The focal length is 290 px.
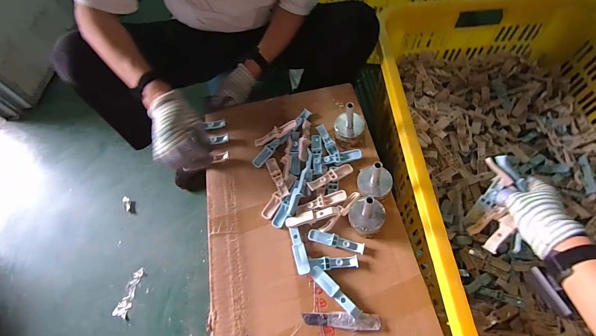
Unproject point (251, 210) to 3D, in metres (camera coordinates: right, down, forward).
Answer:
(-0.088, 0.079, 0.547)

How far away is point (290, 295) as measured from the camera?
0.480m

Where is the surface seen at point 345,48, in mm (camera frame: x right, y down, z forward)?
(114, -286, 693)

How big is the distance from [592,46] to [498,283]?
63.4cm

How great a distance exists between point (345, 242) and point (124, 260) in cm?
66.1

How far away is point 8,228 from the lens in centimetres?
80.3

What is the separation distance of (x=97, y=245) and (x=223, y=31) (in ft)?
2.274

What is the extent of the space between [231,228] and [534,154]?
2.590 ft

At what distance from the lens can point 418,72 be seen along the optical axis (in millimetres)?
760

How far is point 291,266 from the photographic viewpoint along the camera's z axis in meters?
0.498

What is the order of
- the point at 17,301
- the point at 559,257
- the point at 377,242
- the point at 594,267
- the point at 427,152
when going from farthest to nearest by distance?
the point at 17,301 → the point at 427,152 → the point at 377,242 → the point at 559,257 → the point at 594,267

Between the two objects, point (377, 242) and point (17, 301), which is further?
point (17, 301)

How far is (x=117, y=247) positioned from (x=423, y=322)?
31.57 inches

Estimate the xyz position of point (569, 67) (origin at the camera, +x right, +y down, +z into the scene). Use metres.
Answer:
(0.732, -0.270, 0.768)

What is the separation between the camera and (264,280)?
1.609ft

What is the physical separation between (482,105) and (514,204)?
457 mm

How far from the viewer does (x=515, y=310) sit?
1.951ft

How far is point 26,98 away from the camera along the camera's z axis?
3.156 feet

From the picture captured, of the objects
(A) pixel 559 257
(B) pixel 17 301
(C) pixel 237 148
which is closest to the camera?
(A) pixel 559 257

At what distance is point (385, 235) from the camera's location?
1.667 feet

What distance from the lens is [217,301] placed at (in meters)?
0.480

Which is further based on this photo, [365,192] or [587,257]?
[365,192]

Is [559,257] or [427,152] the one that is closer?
[559,257]
